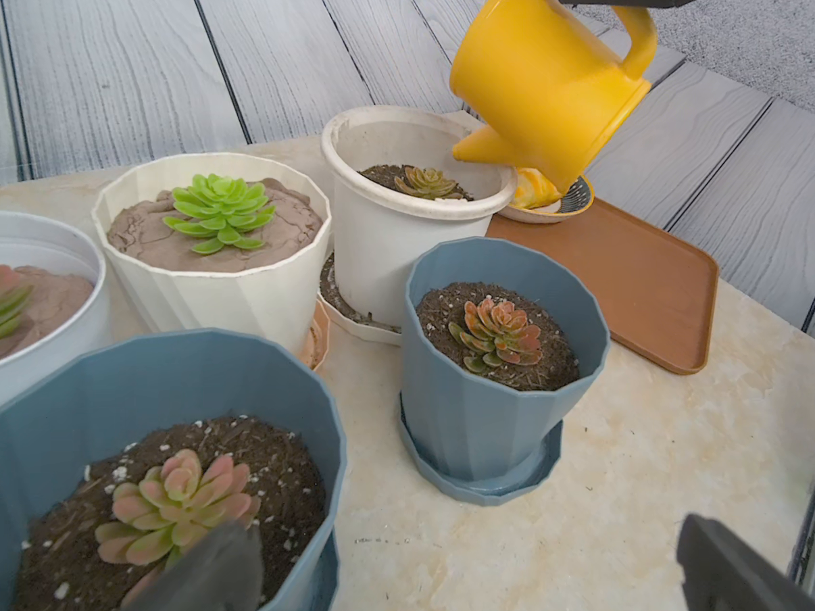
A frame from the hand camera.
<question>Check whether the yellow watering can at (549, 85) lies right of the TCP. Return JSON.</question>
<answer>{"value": true}</answer>
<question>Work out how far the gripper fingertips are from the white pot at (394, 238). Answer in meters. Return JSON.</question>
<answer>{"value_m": 0.273}</answer>
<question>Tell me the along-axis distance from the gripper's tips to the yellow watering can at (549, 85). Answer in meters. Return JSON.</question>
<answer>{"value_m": 0.263}</answer>
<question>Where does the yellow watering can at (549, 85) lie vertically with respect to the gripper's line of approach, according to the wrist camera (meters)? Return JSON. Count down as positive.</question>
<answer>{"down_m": -0.057}</answer>
